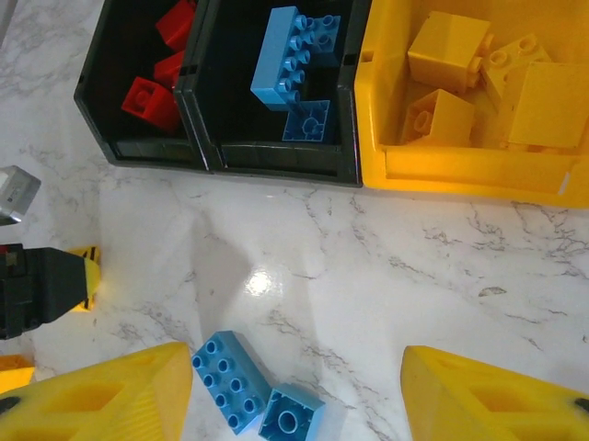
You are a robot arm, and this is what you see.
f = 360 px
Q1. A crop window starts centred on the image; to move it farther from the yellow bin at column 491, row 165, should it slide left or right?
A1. Left.

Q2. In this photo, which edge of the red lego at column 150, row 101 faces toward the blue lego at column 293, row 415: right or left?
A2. Right.

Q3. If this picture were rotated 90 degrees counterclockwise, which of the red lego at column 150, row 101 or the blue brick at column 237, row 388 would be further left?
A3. The red lego.

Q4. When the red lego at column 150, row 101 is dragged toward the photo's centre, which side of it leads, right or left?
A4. Right.

